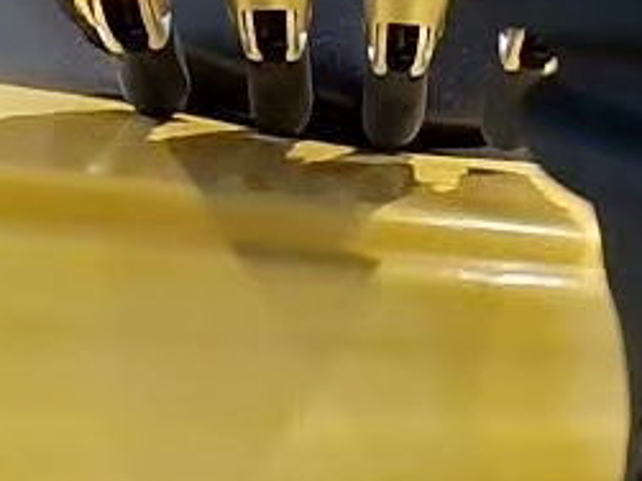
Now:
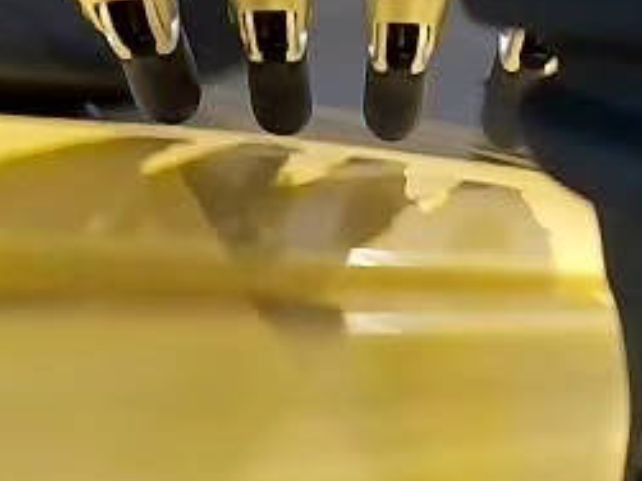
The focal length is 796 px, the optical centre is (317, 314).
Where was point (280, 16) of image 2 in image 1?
on the gripper
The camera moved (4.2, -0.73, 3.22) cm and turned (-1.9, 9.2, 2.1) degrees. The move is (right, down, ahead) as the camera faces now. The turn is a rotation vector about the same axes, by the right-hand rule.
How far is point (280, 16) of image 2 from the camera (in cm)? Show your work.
Match in image 1: it moves with the camera, so can't triangulate
Depth ≈ 15.7 cm
